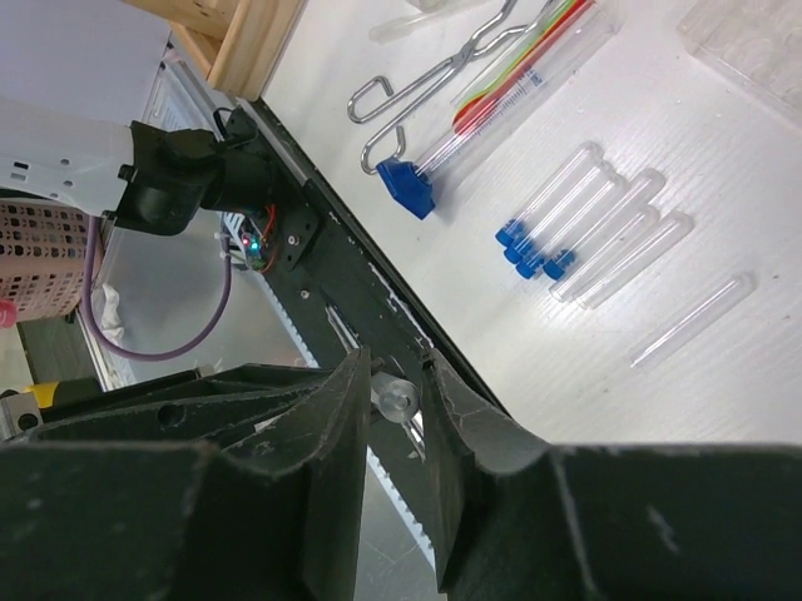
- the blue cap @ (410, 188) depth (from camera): 347 mm
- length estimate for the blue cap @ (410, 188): 50 mm
